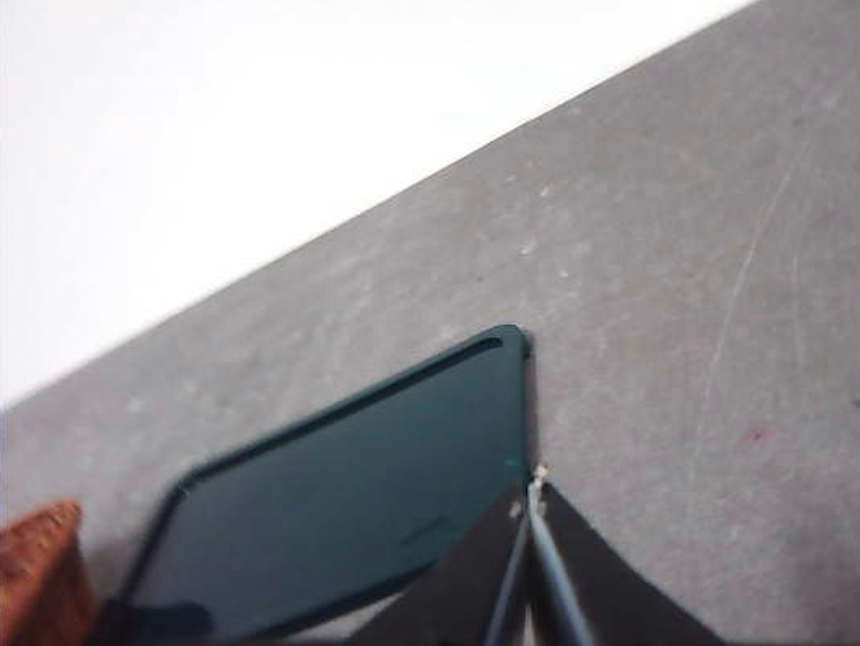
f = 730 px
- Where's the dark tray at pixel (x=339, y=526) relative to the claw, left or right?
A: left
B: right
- A
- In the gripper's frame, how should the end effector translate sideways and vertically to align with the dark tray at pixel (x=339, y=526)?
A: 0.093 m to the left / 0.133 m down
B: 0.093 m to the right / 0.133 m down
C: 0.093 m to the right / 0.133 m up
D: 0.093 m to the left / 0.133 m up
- A
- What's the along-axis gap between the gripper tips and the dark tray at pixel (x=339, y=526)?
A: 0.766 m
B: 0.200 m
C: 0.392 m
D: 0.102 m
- B
